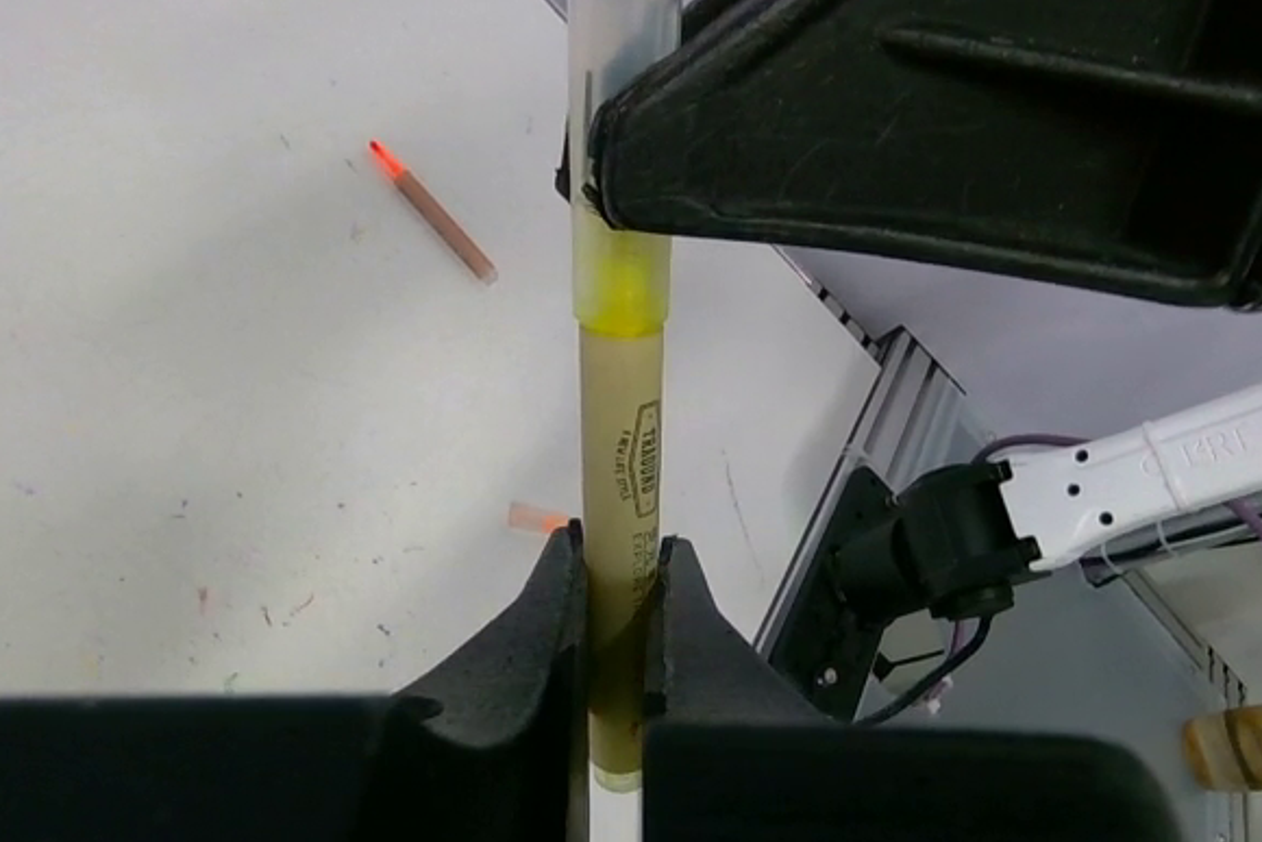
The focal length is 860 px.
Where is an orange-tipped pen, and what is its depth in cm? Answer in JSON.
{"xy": [403, 179], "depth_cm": 50.7}
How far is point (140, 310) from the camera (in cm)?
39.1
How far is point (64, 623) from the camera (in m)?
0.328
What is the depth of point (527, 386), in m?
0.509
